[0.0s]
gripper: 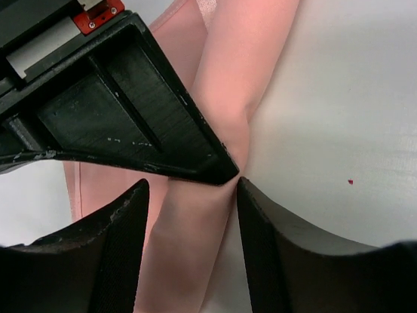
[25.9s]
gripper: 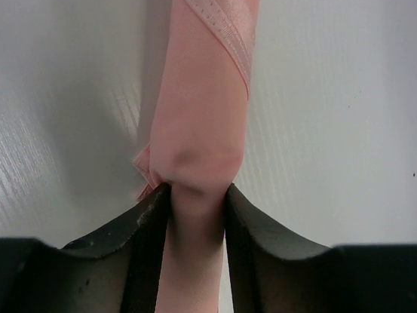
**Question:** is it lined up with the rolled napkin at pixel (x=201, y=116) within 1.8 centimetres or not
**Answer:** no

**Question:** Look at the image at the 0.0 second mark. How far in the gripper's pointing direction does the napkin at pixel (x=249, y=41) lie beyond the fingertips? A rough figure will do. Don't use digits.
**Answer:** five centimetres

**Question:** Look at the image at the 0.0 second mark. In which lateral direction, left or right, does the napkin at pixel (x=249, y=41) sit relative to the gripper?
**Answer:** right

